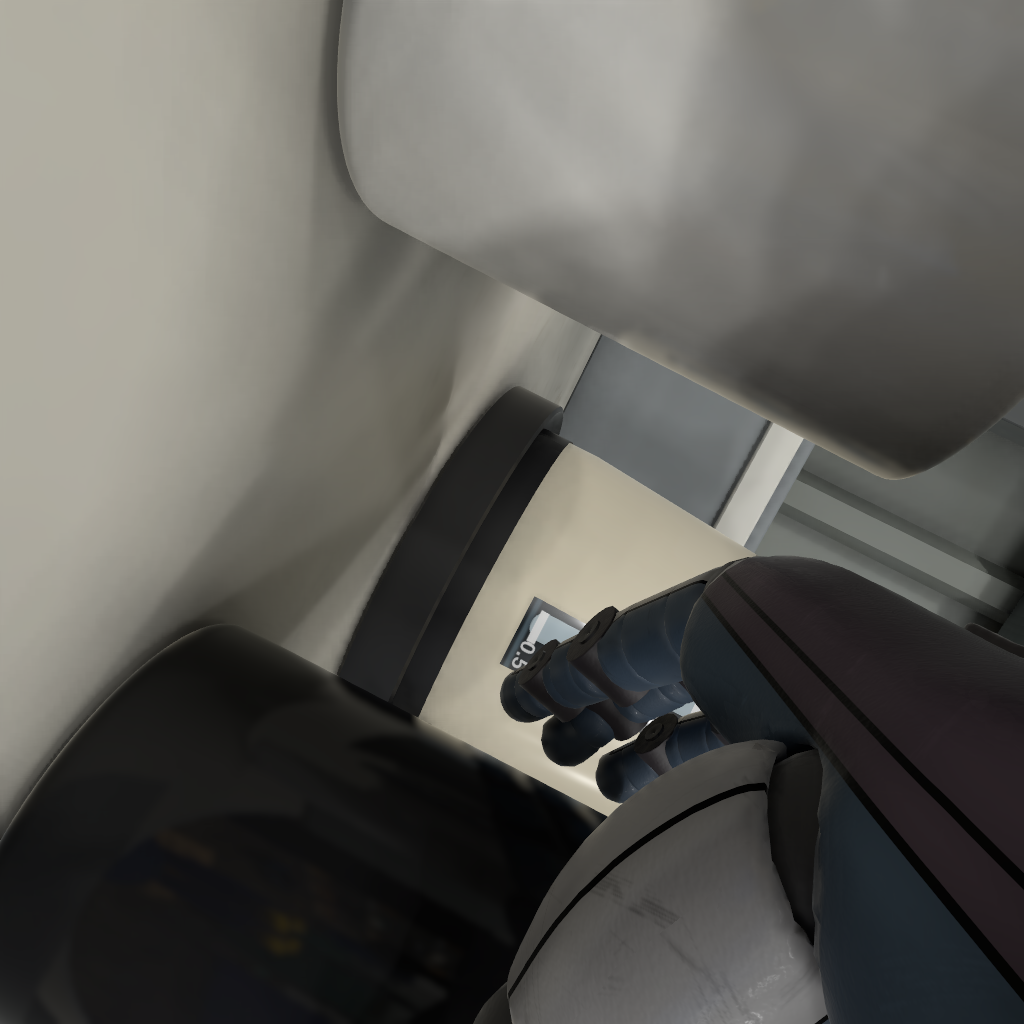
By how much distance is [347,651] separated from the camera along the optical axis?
303 millimetres

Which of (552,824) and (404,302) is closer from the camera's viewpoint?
(552,824)

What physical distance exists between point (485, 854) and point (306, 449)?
0.085m

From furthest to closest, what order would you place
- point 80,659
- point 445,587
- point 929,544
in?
1. point 929,544
2. point 445,587
3. point 80,659

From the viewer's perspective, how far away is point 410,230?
0.427 feet

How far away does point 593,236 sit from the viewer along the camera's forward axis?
0.350ft

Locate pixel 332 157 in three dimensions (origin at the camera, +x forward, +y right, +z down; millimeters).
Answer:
(121, -26, -52)

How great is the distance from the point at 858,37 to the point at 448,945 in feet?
0.412

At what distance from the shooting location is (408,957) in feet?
0.392

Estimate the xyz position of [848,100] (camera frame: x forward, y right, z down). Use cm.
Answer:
(8.8, 3.5, -4.3)

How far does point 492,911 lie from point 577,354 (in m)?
0.433

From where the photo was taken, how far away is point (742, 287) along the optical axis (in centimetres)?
10.2

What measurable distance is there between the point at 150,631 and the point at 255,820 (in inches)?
1.49

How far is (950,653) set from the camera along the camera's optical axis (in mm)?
75

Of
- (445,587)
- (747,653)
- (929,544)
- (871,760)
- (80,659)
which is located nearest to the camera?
(871,760)

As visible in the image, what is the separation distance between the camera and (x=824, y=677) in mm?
80

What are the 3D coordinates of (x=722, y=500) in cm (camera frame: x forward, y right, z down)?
(59.9, 15.1, -0.8)

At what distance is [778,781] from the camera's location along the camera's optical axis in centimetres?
7.5

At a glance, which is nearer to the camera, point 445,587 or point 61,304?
point 61,304

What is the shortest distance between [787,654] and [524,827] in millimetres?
69

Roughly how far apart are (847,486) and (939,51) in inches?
27.12

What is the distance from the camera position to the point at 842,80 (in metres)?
0.087

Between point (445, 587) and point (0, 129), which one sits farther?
point (445, 587)
